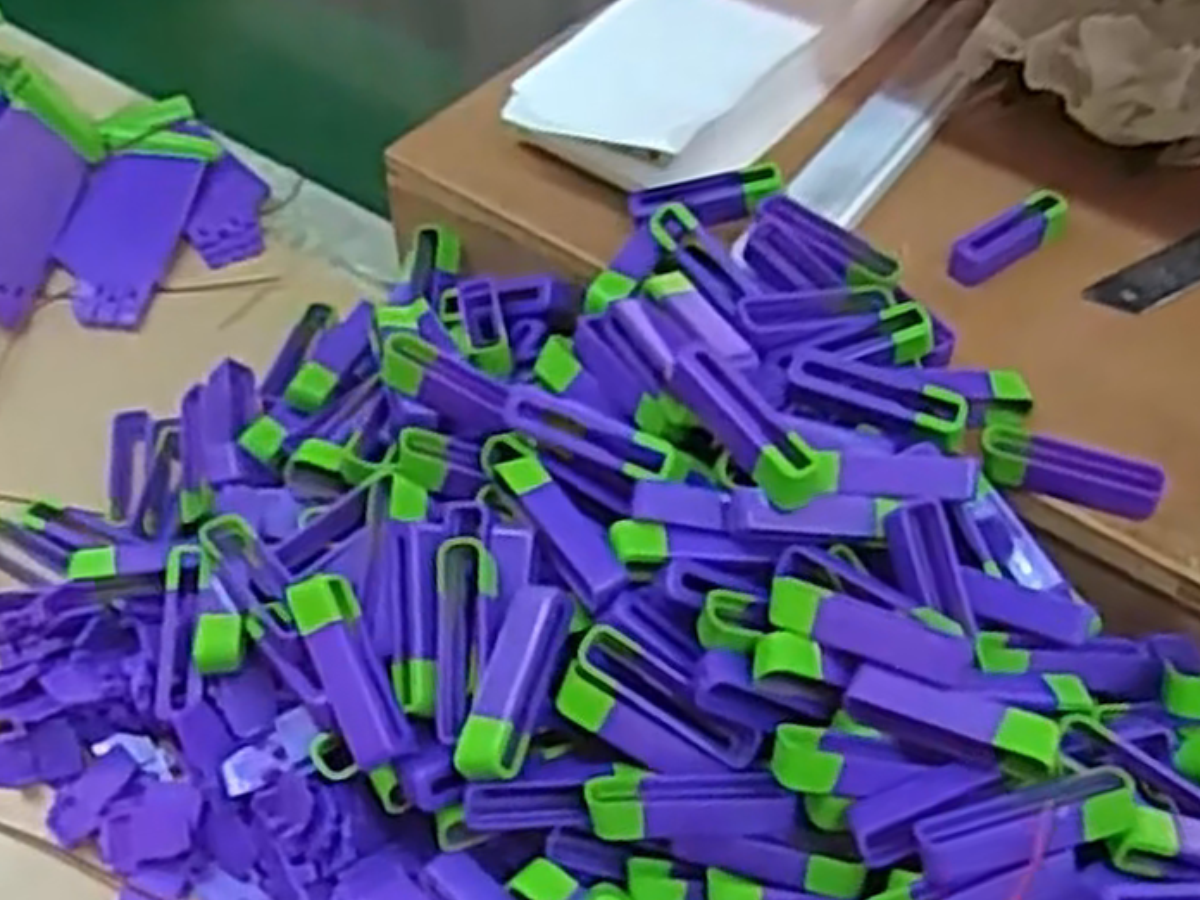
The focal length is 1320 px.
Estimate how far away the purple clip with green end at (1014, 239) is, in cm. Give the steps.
Edge pixels: (947, 274), (1066, 202)
Physical size ≈ 4.2 cm
Size in the image = √((1066 - 947)² + (274 - 202)²) = 139 px
Depth = focal length × physical size / size in the image = 1320 × 4.2 / 139 = 39.9 cm
